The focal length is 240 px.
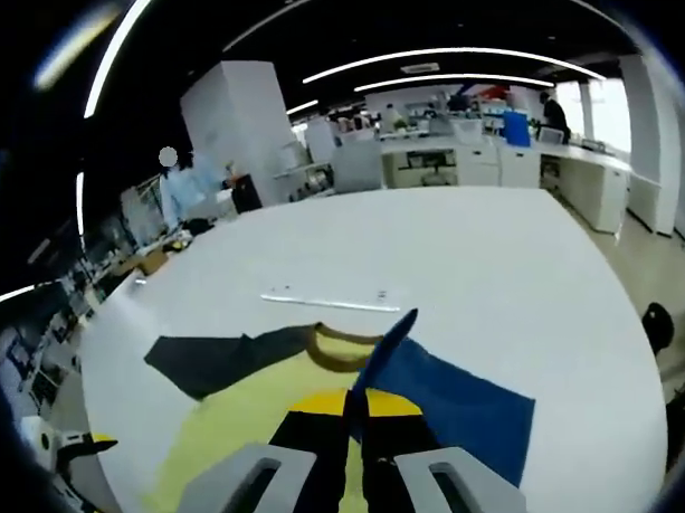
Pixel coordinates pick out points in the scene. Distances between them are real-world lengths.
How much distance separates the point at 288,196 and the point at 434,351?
9.579 feet

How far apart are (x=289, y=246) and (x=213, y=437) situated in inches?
20.50

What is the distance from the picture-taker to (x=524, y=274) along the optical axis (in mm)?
323

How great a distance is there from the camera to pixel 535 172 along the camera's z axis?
1458 mm

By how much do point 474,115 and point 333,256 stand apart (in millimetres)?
5928

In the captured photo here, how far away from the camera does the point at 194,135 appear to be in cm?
248.4

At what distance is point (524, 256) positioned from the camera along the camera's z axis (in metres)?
0.36

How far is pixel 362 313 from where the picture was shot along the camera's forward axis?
36.0 centimetres

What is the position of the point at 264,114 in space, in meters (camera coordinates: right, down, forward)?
(-1.023, -1.876, 2.580)

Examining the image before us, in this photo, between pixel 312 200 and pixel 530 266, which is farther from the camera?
pixel 312 200

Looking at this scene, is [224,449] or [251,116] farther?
[251,116]

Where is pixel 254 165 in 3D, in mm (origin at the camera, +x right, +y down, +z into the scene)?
(-1034, -1080, 2513)

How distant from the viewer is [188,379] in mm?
312

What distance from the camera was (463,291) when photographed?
33.9 centimetres

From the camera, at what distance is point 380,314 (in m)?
0.35

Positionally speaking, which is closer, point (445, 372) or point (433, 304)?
point (445, 372)

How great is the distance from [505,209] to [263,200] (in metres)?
2.67
